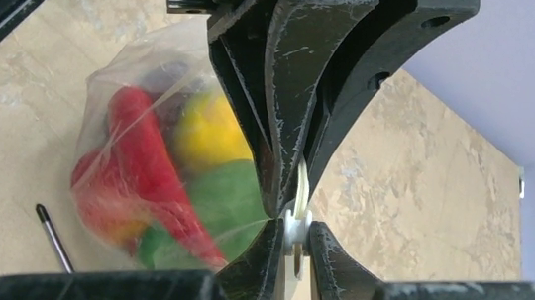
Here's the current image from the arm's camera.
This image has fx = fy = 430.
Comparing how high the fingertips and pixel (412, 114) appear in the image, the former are lower.
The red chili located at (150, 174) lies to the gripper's left.
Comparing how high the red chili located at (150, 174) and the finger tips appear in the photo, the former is higher.
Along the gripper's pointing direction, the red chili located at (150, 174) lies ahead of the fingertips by 3.2 in.
